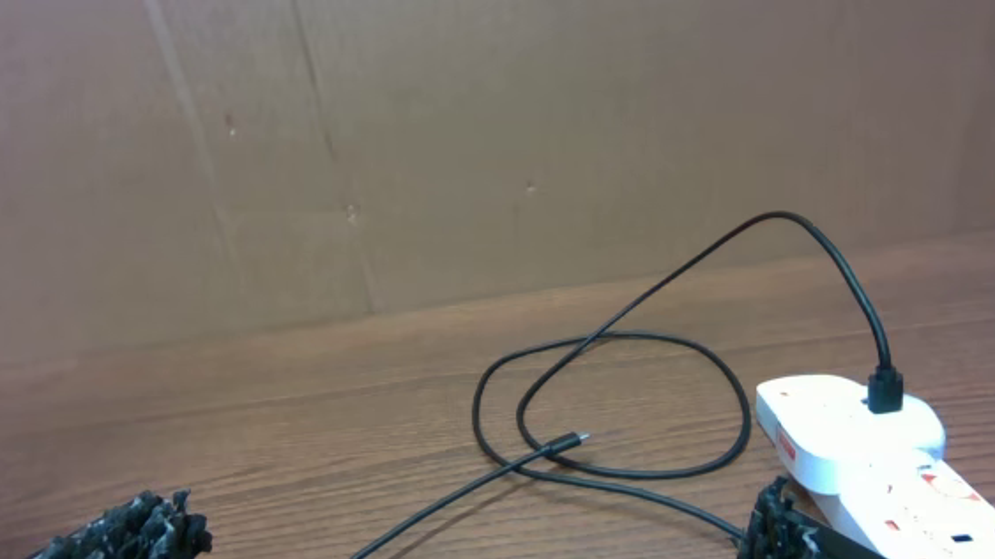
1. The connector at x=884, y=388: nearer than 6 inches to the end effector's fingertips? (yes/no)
No.
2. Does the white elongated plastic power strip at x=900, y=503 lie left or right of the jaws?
Right.
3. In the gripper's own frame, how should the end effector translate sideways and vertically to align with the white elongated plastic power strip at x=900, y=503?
Right: 7.9 inches, then down: 4.6 inches.
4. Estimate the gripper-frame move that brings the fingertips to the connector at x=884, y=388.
Right: 7.8 inches, then down: 2.9 inches, then forward: 6.4 inches.
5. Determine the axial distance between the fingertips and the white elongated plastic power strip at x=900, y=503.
5.3 inches.
